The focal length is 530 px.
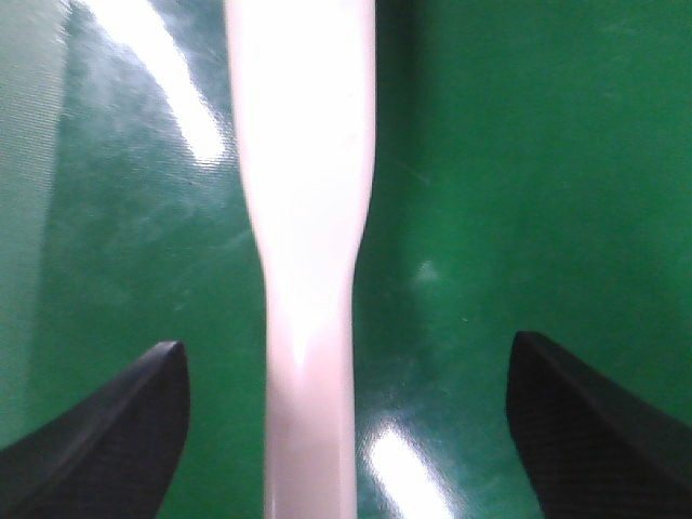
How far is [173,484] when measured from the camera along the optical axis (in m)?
0.227

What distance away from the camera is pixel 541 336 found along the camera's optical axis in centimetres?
11.5

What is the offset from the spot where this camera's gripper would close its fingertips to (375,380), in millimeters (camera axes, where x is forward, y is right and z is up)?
(98, 12, -26)

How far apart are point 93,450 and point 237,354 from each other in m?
0.142

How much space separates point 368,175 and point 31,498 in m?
0.107

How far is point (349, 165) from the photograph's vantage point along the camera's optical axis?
144 mm

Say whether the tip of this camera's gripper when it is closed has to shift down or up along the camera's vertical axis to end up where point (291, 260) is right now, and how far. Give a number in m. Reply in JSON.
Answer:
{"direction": "up", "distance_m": 0.025}

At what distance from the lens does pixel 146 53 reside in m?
0.196

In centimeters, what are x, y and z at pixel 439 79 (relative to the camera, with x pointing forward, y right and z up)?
(19.8, 3.4, 6.0)

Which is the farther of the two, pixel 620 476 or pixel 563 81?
pixel 563 81

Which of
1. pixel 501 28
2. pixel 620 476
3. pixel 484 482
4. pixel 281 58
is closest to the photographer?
pixel 620 476

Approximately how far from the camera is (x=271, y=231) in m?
0.146

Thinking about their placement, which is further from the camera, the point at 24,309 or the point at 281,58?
the point at 24,309

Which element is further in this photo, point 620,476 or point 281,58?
point 281,58

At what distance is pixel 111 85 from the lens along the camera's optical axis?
0.199m

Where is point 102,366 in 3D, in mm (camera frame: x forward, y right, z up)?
(218, -99, -50)

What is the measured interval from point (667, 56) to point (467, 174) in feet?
0.270

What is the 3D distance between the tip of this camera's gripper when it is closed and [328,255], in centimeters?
3.6

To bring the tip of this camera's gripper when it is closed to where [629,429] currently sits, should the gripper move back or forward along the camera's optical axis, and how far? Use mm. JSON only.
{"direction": "back", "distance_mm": 43}

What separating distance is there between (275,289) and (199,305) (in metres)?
0.078

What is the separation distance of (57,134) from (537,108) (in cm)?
17.9

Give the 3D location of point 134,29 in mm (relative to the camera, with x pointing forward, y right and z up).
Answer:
(195, -77, 77)

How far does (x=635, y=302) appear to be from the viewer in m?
0.212

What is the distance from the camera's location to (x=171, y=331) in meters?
0.215

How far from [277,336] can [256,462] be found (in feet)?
0.346

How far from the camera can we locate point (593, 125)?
200 mm

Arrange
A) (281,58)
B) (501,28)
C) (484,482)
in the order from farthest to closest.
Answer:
(484,482) > (501,28) > (281,58)
